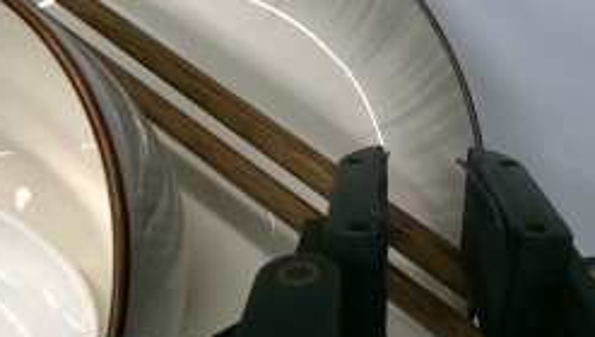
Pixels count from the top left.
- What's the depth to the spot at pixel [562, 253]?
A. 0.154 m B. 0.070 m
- B.
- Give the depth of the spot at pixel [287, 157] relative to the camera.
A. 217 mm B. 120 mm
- B.
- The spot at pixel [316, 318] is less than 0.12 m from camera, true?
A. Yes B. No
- A.
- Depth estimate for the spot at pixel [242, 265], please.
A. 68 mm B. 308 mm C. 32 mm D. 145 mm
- D.
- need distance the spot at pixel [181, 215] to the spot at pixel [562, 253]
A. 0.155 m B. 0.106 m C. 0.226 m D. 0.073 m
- D.
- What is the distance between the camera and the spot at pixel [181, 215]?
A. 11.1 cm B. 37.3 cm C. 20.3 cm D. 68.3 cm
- A.
